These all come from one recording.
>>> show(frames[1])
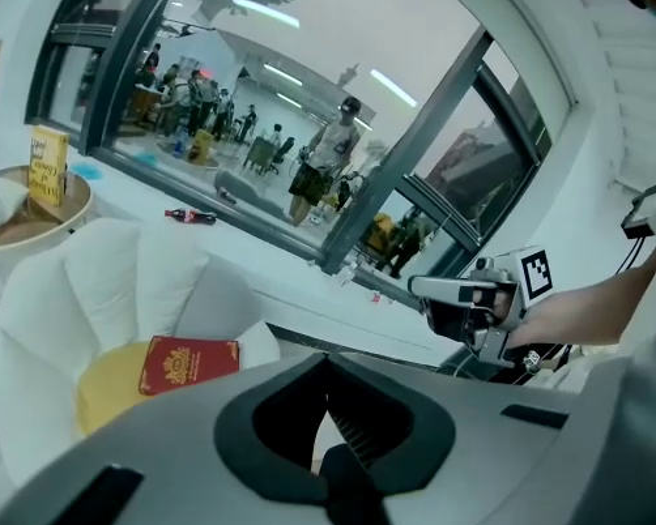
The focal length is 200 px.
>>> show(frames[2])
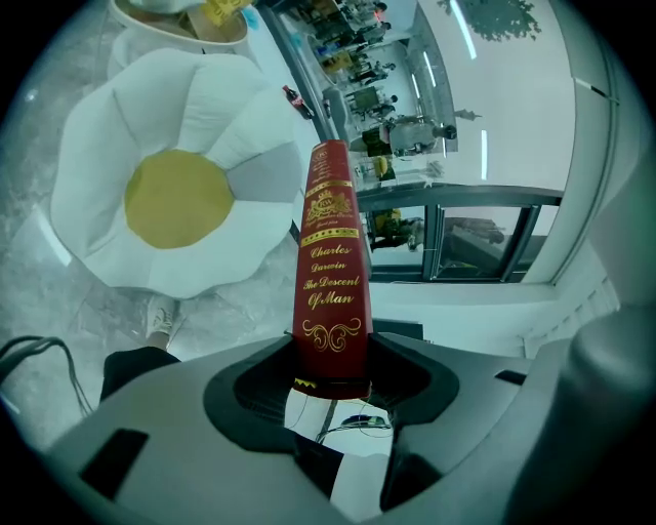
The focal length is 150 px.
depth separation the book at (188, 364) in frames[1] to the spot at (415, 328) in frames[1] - 29.8 inches
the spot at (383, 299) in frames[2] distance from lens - 56.0 inches
